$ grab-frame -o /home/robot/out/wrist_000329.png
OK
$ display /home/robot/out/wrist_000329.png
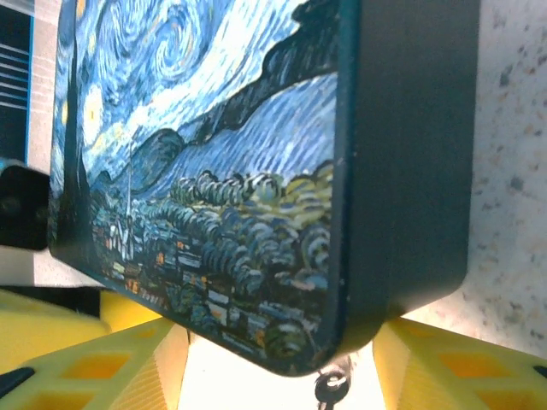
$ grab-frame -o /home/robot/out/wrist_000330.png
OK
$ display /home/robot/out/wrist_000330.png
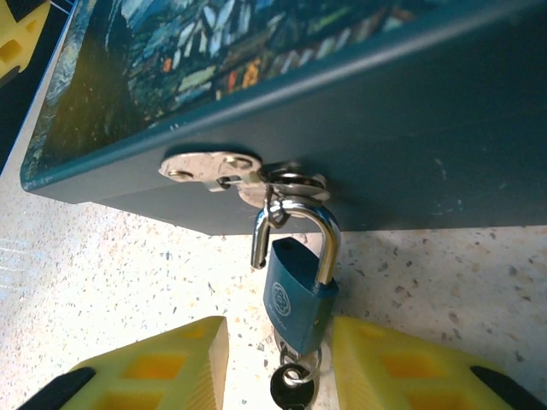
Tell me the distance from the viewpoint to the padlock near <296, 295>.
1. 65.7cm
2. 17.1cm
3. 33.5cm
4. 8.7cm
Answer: 4
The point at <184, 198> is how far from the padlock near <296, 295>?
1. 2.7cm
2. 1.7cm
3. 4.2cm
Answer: 3
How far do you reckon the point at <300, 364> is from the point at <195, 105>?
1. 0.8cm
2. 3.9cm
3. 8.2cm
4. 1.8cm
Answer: 3
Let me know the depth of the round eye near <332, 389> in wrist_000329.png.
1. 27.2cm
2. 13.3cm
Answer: 2
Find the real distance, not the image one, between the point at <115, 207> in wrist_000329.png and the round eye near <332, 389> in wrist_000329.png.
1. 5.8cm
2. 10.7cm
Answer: 2
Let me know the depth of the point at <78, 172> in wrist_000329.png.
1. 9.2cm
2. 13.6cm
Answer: 2
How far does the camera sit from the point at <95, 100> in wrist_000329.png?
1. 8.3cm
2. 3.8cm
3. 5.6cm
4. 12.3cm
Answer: 4
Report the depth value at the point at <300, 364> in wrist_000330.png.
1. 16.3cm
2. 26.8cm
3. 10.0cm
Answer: 3
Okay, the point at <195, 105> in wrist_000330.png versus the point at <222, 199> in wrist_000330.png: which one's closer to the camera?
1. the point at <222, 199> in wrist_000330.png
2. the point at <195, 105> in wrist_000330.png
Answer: 2
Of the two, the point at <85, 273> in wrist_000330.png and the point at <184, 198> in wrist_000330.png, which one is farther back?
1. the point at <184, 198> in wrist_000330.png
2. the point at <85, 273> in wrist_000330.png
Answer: 2
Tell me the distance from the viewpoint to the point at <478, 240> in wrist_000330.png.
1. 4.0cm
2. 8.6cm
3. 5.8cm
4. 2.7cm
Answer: 2
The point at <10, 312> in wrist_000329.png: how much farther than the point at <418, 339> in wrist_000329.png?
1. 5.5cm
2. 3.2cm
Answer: 2
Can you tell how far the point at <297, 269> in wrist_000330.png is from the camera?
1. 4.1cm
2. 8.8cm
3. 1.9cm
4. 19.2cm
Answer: 2
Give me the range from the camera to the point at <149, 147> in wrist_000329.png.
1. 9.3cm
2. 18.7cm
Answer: 1
